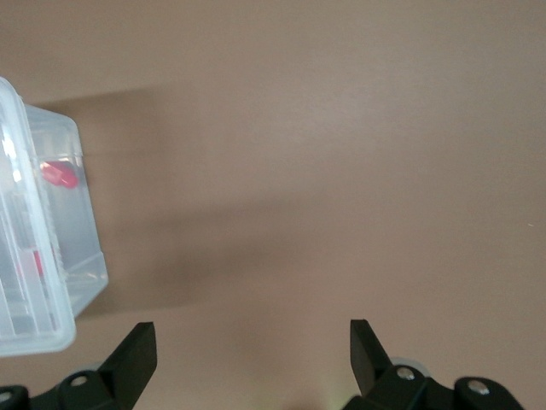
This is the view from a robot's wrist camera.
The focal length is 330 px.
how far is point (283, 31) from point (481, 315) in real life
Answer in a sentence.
I'd say 63.9cm.
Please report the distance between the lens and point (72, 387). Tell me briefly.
Maybe 10.1cm.
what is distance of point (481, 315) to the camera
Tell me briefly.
Depth: 62.8cm.
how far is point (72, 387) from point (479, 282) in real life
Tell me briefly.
Around 68.9cm, point to point.
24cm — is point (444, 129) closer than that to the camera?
no
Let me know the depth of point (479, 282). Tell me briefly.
Roughly 61.7cm from the viewpoint.
